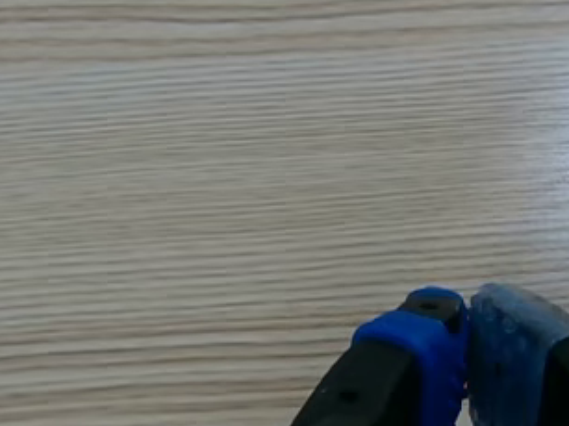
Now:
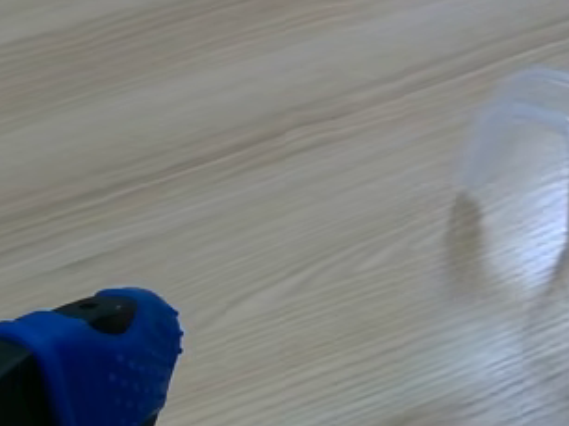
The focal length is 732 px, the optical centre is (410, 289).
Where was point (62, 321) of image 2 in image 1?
on the gripper
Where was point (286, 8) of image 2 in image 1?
out of view
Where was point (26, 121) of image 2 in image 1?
out of view
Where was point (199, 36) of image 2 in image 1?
out of view
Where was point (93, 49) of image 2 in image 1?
out of view
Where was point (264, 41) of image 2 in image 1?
out of view
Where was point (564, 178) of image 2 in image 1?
out of view
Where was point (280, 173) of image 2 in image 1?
out of view
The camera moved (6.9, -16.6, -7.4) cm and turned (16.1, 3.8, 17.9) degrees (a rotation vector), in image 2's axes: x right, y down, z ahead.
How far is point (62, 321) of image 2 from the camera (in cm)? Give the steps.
Match in image 1: it moves with the camera, so can't triangulate
Estimated depth ≈ 8.9 cm
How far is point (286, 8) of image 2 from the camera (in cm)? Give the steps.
Match in image 1: out of view, so can't triangulate
Estimated depth ≈ 45.3 cm
